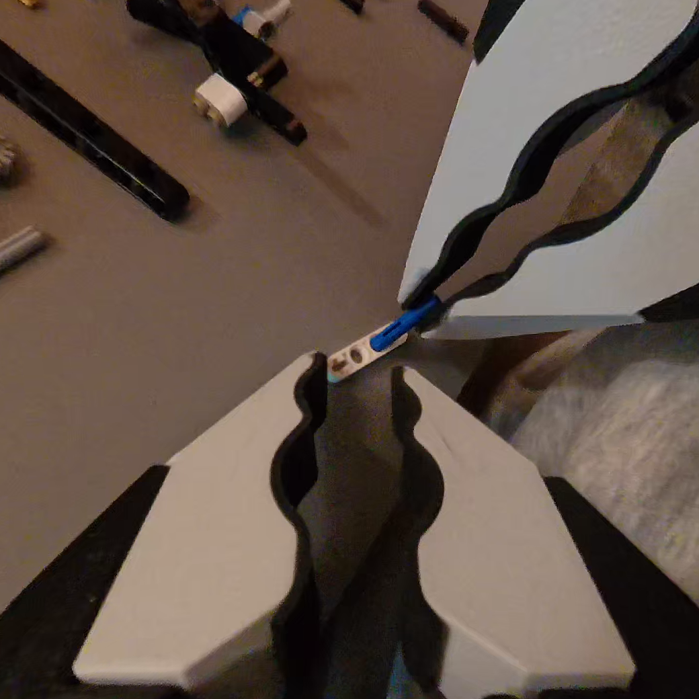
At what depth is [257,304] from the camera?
16.0 centimetres

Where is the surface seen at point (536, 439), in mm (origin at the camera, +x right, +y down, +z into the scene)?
(52, 26, 144)

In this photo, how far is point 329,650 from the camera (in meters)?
0.130

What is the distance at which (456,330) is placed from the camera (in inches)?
5.71

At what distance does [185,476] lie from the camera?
0.303 ft

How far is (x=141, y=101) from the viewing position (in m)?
0.169

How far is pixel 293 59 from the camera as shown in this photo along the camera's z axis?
202mm

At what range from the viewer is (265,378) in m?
0.152

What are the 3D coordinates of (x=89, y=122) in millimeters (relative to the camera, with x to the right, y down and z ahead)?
(-67, -56, 152)

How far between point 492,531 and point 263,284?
10.6 centimetres

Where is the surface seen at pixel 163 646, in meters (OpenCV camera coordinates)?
(-0.023, 0.037, 0.063)

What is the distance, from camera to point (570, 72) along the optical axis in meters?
0.103

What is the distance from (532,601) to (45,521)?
4.09 inches

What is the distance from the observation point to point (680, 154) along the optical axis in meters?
0.095
